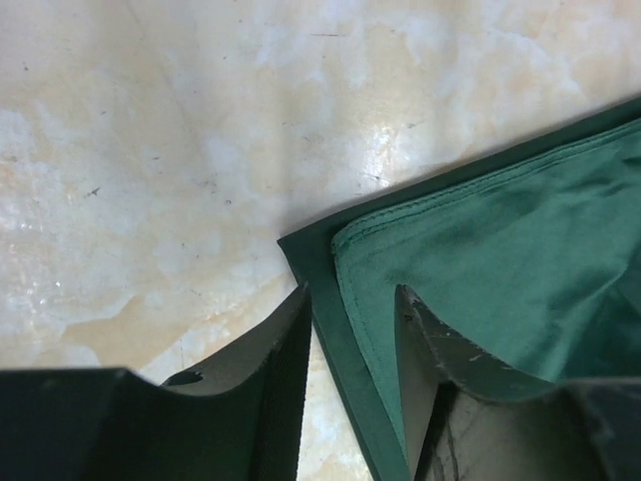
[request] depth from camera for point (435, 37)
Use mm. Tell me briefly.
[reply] Roughly 164 millimeters from the viewpoint.
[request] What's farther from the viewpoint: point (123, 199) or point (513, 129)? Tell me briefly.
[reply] The farther one is point (513, 129).
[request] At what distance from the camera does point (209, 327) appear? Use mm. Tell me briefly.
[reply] Estimated at 179 millimeters.
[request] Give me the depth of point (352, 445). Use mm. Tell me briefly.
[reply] Its depth is about 218 millimeters.
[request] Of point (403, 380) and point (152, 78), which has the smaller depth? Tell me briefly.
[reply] Closer: point (403, 380)
